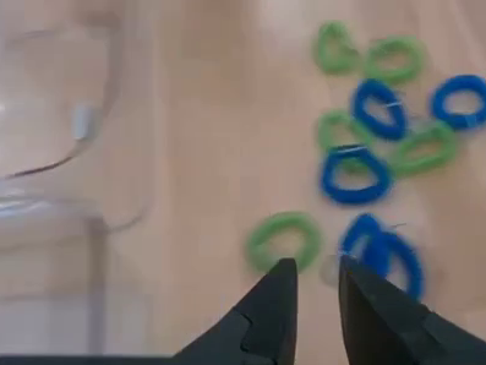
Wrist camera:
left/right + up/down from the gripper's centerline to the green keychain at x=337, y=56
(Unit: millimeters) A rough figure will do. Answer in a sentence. You'd go 43 mm right and 67 mm up.
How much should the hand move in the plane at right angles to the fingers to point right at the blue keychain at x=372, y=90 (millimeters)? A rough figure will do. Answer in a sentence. The offset is 70 mm right and 41 mm up.
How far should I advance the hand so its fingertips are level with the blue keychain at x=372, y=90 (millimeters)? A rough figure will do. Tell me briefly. 255 mm forward.
